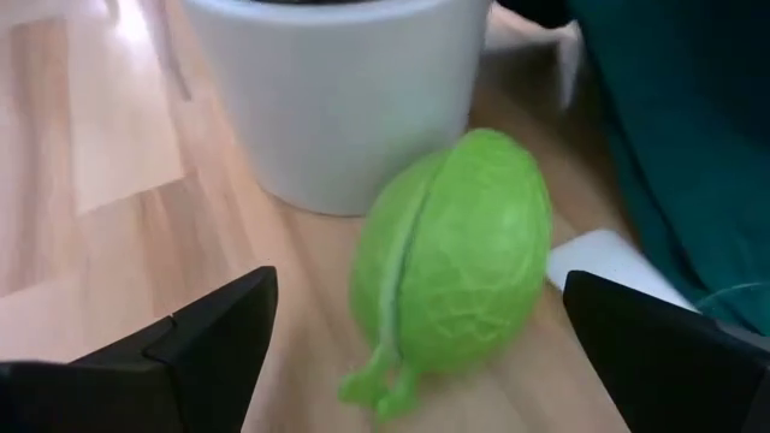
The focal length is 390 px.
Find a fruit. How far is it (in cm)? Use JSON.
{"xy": [451, 271], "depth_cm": 8.7}
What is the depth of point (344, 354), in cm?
12.1
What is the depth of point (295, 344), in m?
0.12
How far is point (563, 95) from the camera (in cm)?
19.4
